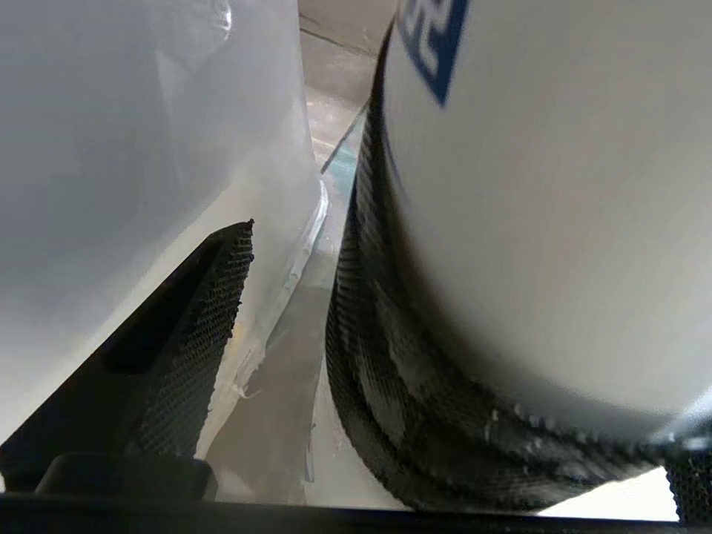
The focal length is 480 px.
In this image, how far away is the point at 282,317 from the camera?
0.873 ft

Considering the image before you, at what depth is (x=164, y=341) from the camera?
0.275ft

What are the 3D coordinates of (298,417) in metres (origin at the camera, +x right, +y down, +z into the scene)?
(-0.028, 0.073, 0.232)

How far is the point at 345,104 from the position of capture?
1.152 feet

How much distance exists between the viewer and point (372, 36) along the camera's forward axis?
1.247ft

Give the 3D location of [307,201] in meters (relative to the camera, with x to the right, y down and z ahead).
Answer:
(-0.029, -0.039, 0.282)

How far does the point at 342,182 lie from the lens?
31.9cm

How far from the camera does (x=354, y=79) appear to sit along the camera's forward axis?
0.367m

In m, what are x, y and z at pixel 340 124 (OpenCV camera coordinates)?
(-0.011, -0.101, 0.337)

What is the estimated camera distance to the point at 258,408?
0.760 ft

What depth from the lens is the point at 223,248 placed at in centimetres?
11.0

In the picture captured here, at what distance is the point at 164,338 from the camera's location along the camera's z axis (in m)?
0.084

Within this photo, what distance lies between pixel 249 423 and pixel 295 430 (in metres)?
0.022
